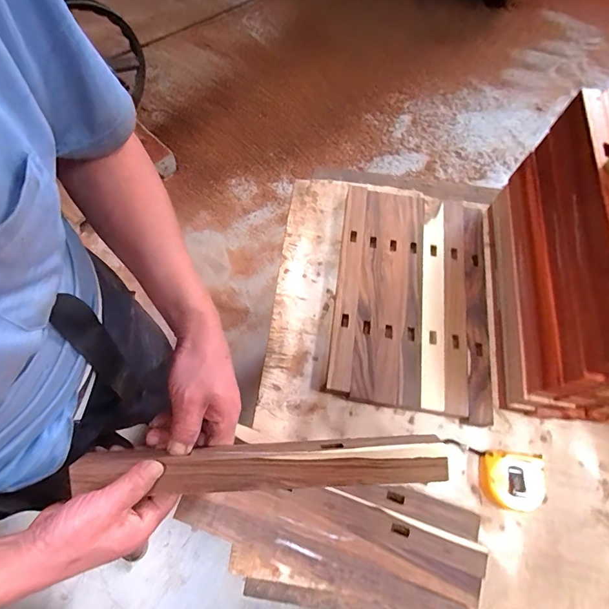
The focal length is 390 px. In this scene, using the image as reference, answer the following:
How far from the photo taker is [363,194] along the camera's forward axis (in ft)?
2.024

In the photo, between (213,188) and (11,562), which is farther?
(213,188)

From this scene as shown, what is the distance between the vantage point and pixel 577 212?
463 millimetres

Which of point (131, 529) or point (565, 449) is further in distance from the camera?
point (565, 449)

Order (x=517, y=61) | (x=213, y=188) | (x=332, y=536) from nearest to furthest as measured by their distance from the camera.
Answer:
(x=332, y=536), (x=213, y=188), (x=517, y=61)

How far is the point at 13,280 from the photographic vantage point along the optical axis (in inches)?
9.59

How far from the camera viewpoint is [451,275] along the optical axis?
0.576 m

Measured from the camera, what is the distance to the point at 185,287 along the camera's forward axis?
362mm

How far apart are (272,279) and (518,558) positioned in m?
1.066

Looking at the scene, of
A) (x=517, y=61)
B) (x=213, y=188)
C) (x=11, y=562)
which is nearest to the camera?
(x=11, y=562)

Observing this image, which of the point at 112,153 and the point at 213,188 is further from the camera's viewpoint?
the point at 213,188

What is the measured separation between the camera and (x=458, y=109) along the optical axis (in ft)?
5.766

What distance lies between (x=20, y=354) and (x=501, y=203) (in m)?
0.641

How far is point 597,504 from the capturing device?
19.48 inches

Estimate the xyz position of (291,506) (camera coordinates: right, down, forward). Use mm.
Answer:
(-16, 228, 440)

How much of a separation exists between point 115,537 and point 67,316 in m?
0.186

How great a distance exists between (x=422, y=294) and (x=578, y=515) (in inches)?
12.65

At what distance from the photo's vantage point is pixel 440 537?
17.34 inches

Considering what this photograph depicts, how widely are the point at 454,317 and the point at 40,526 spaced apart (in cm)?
50.9

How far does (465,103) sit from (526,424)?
1739 millimetres

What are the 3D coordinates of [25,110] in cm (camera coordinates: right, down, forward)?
(-17.3, -12.0, 23.1)

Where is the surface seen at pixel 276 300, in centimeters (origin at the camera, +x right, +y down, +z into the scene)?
(-4.2, -0.6, 57.5)

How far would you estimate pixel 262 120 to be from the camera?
167.3cm
